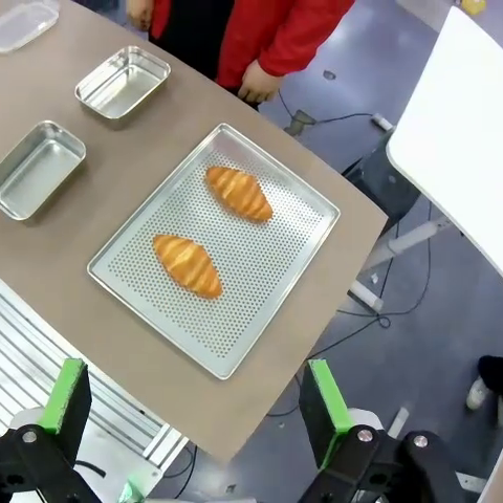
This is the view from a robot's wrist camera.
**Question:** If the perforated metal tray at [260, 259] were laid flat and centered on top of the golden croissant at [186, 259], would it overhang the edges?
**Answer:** Yes.

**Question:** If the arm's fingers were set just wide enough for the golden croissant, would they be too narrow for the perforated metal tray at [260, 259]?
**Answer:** Yes.

